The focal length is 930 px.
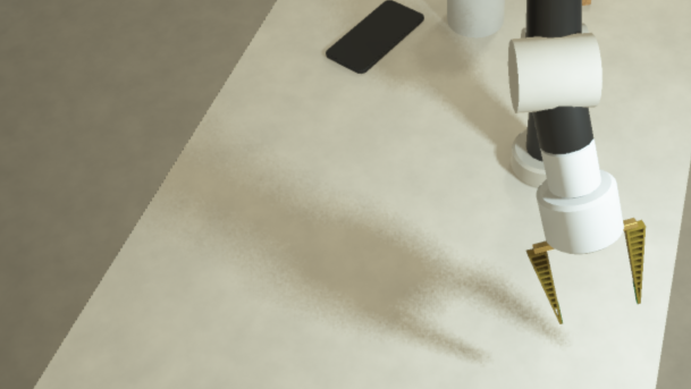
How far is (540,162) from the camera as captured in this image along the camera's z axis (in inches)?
47.11

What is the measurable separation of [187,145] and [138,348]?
0.325 m

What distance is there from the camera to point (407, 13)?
145.4 cm

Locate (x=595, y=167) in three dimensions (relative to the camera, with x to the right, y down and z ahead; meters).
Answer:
(0.232, -0.025, 0.855)

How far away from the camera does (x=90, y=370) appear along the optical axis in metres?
1.105

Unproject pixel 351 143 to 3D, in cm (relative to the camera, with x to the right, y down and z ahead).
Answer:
(0.8, -7.1, 129.7)

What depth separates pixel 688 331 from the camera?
184.6cm

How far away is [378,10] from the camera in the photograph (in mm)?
1463

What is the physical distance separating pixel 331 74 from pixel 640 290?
0.617 metres

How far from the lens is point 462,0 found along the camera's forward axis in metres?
1.368

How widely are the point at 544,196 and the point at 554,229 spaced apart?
0.033 metres

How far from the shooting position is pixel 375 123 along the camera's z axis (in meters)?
1.318

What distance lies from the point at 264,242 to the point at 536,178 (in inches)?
14.14

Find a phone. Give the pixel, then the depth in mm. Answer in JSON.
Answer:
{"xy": [375, 36], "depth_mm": 1424}

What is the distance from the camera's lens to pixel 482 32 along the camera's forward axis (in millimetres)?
1407
